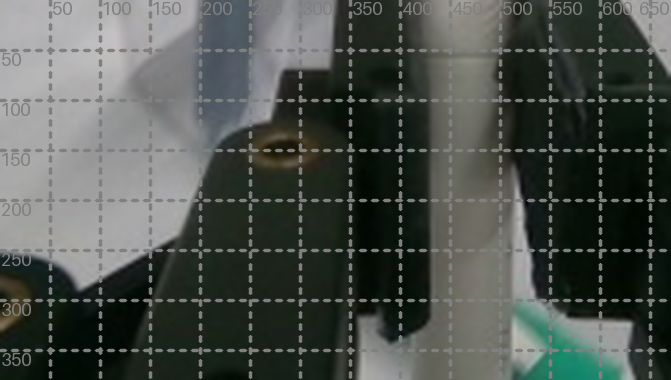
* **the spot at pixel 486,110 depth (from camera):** 4.0 inches.
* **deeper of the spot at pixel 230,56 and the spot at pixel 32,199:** The spot at pixel 32,199.
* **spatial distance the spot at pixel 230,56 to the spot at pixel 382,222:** 4.9 inches.
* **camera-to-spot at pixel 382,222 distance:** 3.4 inches.
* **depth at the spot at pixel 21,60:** 10.7 inches.
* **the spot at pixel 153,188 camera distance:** 10.2 inches.
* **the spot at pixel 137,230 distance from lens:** 9.9 inches.
